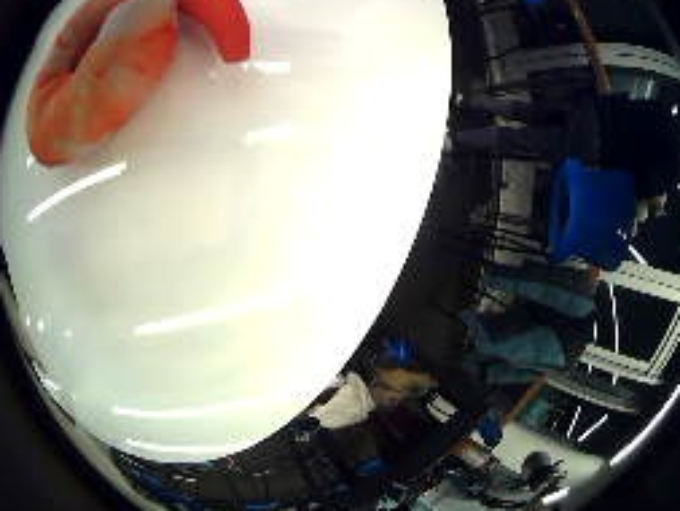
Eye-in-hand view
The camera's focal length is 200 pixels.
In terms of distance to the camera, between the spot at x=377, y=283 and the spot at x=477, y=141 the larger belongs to the spot at x=477, y=141.
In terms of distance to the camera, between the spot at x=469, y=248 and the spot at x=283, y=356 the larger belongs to the spot at x=469, y=248.
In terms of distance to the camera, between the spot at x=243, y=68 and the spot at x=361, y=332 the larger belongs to the spot at x=361, y=332.
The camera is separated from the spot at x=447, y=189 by 46.0 inches.
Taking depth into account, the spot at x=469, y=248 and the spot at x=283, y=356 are 58.8 inches apart.
